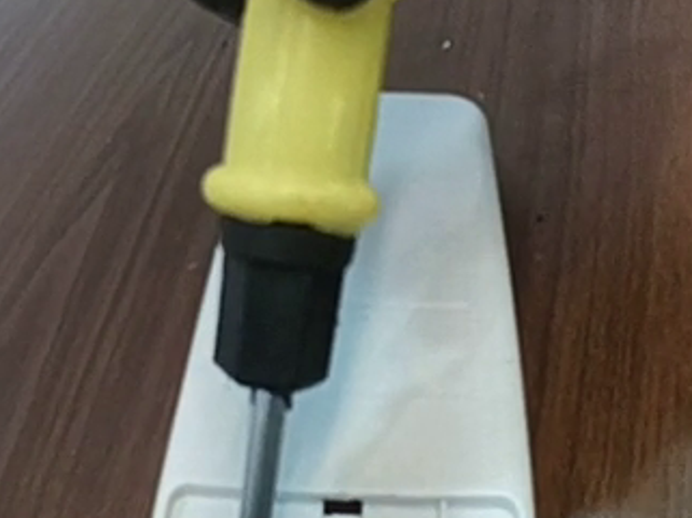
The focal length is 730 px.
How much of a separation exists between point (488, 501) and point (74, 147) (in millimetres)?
231

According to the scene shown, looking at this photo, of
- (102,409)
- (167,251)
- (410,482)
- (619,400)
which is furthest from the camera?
(167,251)

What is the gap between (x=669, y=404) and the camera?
4.63 inches

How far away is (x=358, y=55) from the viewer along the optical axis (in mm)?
71

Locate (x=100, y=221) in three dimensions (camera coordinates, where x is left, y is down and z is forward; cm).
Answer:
(8.0, -1.2, 22.7)

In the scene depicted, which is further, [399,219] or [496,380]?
[399,219]

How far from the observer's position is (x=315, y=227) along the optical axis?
0.236 feet

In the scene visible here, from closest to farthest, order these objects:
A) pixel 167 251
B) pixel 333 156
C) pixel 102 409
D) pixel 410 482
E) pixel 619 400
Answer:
pixel 333 156
pixel 410 482
pixel 619 400
pixel 102 409
pixel 167 251

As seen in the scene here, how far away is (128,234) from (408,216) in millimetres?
114

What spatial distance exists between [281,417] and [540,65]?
0.458 ft

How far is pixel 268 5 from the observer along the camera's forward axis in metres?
0.070

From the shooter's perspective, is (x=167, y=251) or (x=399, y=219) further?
(x=167, y=251)

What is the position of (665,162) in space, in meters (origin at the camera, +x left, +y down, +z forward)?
(-0.071, -0.021, 0.150)

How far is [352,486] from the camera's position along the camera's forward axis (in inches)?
3.75

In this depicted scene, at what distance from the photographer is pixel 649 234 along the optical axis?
141 mm

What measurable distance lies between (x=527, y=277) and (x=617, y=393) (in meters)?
0.034

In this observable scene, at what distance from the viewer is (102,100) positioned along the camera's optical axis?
0.287m

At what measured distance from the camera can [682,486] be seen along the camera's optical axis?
108mm

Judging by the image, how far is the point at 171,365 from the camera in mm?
173

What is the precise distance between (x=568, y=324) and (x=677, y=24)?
0.097 m

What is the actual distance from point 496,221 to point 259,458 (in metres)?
0.068

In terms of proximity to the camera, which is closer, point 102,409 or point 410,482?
point 410,482

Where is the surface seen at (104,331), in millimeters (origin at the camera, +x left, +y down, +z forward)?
(66, 20, 191)
